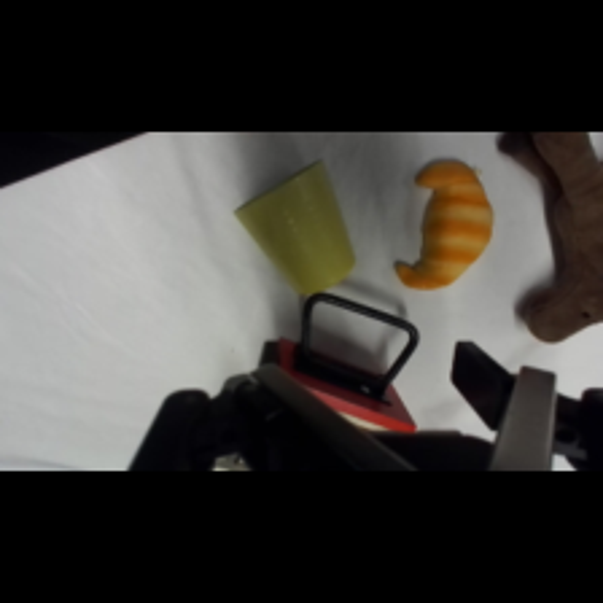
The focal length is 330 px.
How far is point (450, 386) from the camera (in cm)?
34.2
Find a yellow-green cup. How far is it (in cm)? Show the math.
Location: (300, 224)
Opposite edges: (277, 185), (334, 283)
Span in pixels = √((334 - 277)² + (283 - 185)²) = 113 px
Real span ≈ 8.6 cm
Depth = focal length · real span / span in pixels = 330 · 8.6 / 113 = 25.1 cm
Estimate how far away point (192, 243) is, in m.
0.307
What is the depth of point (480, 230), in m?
0.274
